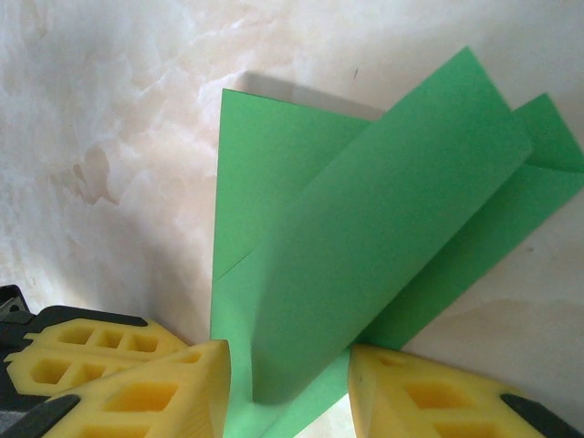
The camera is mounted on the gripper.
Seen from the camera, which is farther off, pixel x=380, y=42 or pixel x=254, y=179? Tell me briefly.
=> My answer is pixel x=254, y=179.
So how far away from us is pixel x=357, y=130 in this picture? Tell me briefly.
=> It's about 7.8 centimetres away.
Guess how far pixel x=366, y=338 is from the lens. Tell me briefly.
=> 8.7 centimetres from the camera.
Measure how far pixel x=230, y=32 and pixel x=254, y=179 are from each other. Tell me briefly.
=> About 4.1 centimetres apart.
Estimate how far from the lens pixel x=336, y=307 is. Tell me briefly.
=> 7.8 centimetres.
